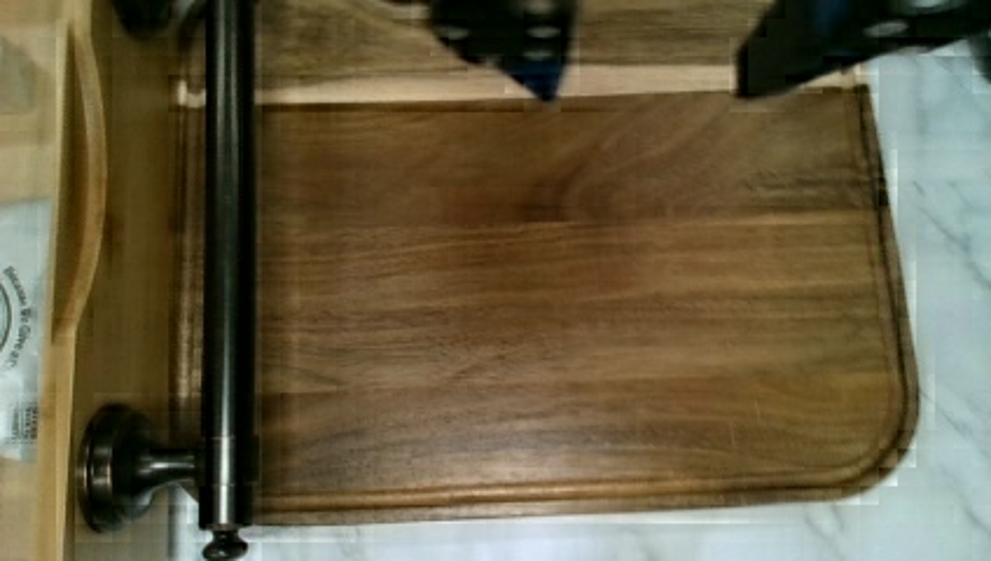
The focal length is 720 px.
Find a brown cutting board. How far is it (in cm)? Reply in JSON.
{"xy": [580, 291], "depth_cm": 38.3}
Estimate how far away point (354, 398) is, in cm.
36.9
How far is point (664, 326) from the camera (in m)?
0.380
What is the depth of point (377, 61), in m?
0.406
